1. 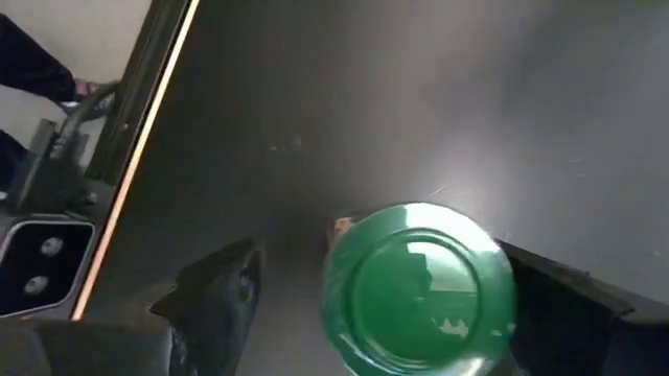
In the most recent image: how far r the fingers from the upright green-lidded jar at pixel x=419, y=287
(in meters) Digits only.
0.041
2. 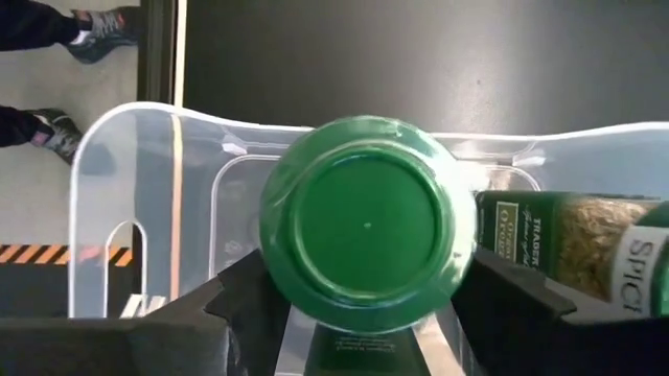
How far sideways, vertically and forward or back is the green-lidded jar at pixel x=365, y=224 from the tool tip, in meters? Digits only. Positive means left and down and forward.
(+0.005, -0.026, -0.035)
